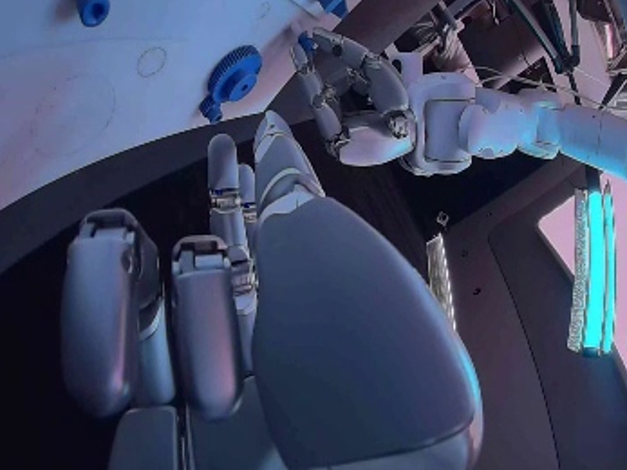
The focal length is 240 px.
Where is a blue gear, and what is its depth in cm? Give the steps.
Location: (235, 75)
Opposite edges: (201, 110), (258, 52)
Apparent size = sqrt((258 - 201)^2 + (110 - 52)^2) = 81 px
Real size ≈ 7.6 cm
Distance = focal length * real size / apparent size = 240 * 7.6 / 81 = 22.5 cm
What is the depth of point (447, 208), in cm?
268.4
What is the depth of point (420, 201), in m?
2.725
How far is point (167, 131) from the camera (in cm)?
22.1
